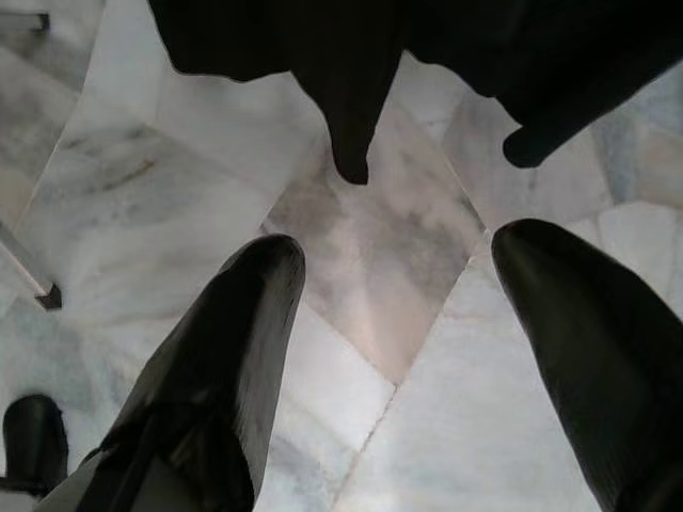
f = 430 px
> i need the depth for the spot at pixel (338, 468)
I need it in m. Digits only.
0.651
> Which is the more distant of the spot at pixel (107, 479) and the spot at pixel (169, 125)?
spot at pixel (169, 125)
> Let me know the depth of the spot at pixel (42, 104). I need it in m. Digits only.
0.684
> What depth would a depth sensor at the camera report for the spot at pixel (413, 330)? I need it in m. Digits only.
0.691
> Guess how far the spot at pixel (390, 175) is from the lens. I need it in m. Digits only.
0.722
